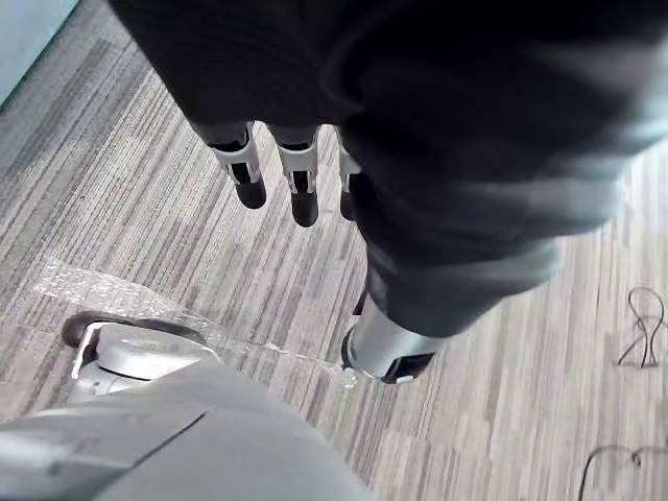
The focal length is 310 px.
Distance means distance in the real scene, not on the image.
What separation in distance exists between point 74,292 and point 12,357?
0.119m

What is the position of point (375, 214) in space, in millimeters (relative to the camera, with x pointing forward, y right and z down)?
(68, 7, -10)

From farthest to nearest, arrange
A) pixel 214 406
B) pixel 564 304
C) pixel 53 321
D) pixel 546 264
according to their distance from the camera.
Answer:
pixel 564 304 > pixel 53 321 > pixel 214 406 > pixel 546 264

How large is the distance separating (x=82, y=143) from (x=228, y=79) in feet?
2.163

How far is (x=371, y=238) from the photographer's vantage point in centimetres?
7.4

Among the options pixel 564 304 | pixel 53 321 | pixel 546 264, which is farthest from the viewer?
pixel 564 304

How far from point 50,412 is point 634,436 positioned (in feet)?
4.436

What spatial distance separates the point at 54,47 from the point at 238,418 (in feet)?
2.354

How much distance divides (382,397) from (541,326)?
1.624 feet

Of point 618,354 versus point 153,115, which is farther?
point 618,354

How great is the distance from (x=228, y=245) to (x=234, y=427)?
44.4 cm

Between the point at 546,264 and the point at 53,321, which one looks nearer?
the point at 546,264

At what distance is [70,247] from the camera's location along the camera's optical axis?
0.514 metres

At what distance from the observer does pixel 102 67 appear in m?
0.565

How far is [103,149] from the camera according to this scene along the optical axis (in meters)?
0.551

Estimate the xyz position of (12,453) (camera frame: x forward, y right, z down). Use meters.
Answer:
(0.096, -0.104, 0.061)

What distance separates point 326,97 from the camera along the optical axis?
0.200ft

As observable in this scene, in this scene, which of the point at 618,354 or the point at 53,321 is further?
the point at 618,354

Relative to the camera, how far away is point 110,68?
57.0 cm

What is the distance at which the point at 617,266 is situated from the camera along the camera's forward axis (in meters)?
0.973

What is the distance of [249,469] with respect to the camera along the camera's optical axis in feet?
0.532

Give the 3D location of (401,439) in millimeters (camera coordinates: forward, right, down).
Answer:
(662, 122, 376)

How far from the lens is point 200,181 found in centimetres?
59.8
